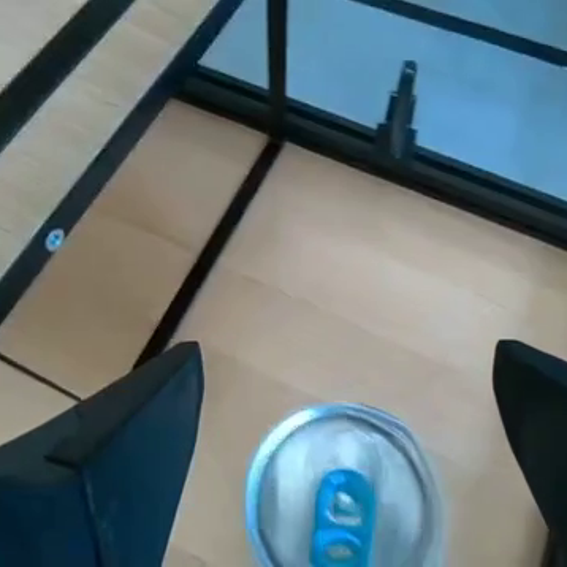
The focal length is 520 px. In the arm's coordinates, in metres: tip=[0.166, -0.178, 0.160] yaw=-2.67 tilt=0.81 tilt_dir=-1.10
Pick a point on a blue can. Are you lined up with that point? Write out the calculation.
Blue can: at (339, 483)
Going straight down, the gripper lands at: (336, 410)
Gap right in the picture ≈ 0.000 m
Gap up in the picture ≈ -0.019 m
Picture right, in the arm's axes = (cos(yaw), sin(yaw)) = (cos(-2.67), sin(-2.67)) = (-0.891, -0.454)
Picture up, in the arm's axes = (-sin(yaw), cos(yaw)) = (0.454, -0.891)
Move = gap right × picture right + gap up × picture up = 0.000 × (-0.891, -0.454) + (-0.019) × (0.454, -0.891) = (-0.009, 0.017) m
Goal = tip + move = (0.166, -0.178) + (-0.009, 0.017) = (0.157, -0.161) m
Length of the move = √((-0.009)² + 0.017²) = 0.019 m
Lined up (within 0.02 m)? 0.019 < 0.02, so yes
